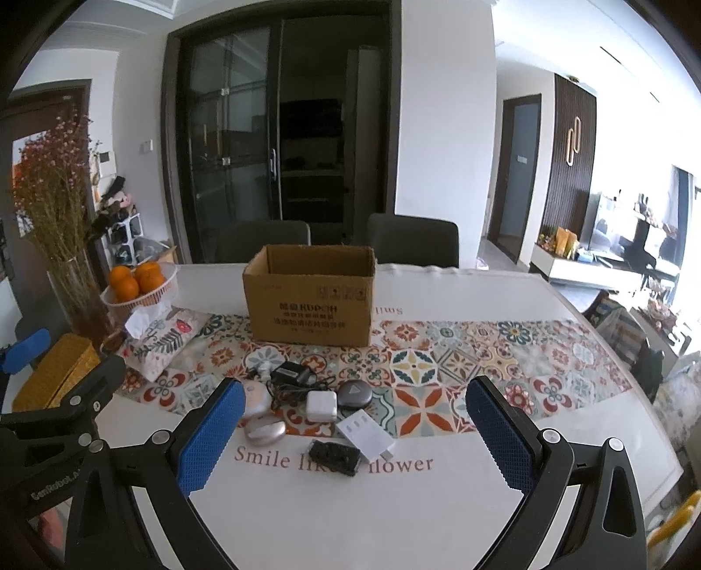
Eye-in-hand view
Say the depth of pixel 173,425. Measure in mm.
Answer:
335 mm.
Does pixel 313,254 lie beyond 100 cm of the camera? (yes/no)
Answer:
No.
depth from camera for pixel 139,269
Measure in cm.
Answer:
55.9 cm.
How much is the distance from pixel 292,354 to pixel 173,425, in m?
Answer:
0.261 m.
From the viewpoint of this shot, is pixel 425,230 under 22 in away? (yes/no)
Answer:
No.
